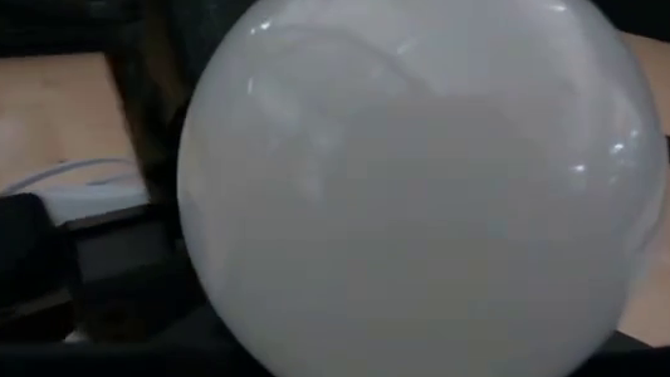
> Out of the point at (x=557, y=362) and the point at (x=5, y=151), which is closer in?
the point at (x=557, y=362)
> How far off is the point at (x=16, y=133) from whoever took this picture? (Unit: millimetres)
278 mm
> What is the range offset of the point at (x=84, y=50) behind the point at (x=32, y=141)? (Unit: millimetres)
144 mm
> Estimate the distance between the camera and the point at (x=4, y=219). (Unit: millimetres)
93 mm
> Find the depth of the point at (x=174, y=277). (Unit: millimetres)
105 mm
